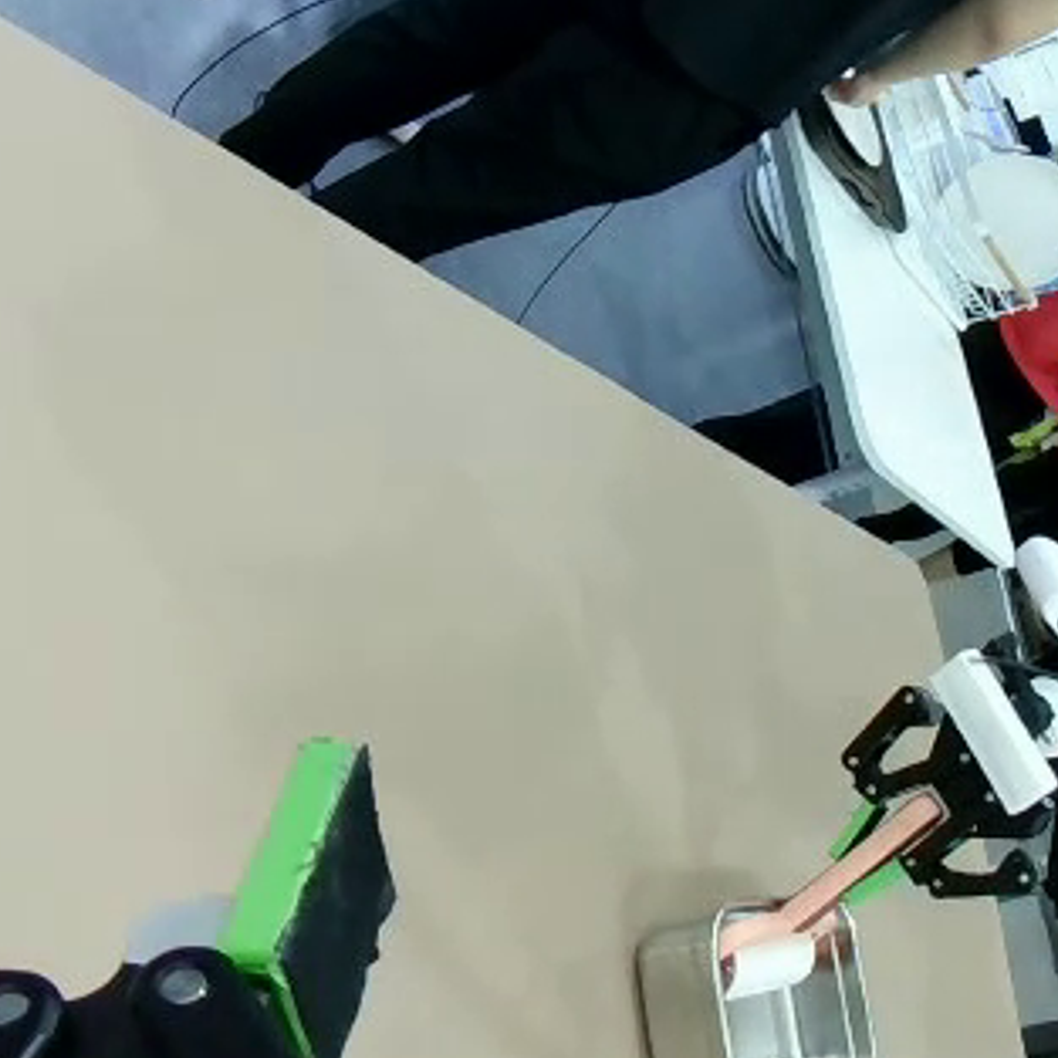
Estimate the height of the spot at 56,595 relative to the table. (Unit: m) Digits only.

0.000

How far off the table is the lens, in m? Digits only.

0.371

